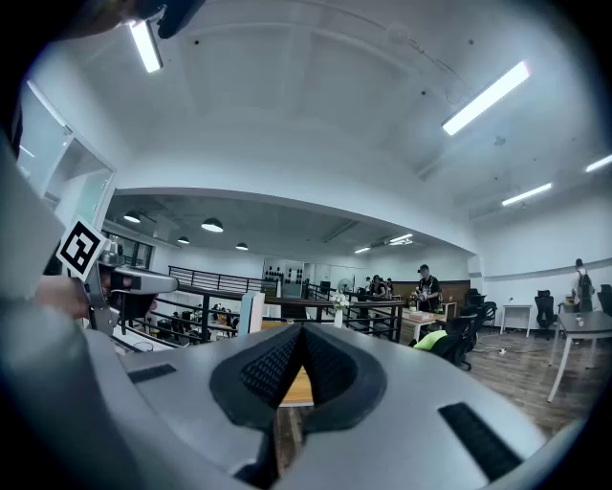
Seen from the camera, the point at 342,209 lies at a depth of 178cm.
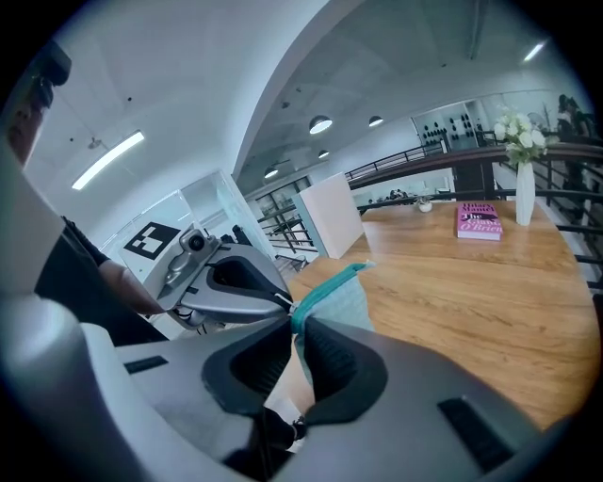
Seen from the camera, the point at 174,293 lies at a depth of 11cm.
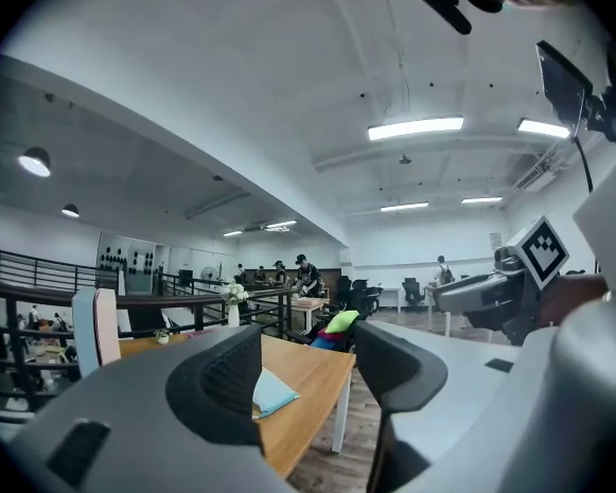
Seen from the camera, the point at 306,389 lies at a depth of 47cm.
